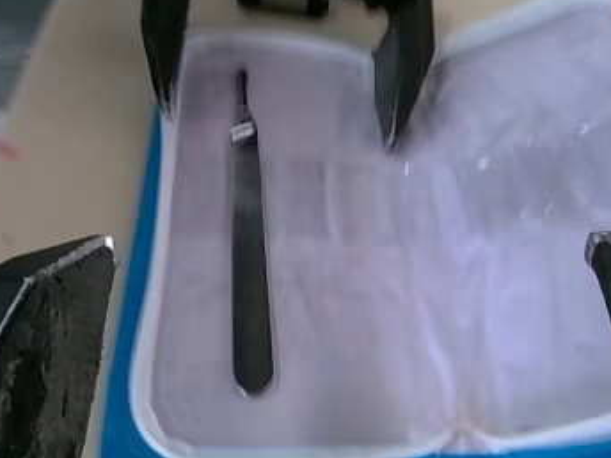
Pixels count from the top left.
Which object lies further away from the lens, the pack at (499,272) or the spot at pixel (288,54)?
The farther one is the spot at pixel (288,54).

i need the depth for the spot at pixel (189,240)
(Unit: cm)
20.9 centimetres or so.

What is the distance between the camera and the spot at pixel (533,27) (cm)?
That's 26.8 centimetres.

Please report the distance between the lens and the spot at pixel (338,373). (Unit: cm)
Estimated at 18.9 centimetres.

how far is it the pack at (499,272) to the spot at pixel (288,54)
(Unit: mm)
118 millimetres

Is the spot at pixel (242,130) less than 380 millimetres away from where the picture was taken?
Yes.

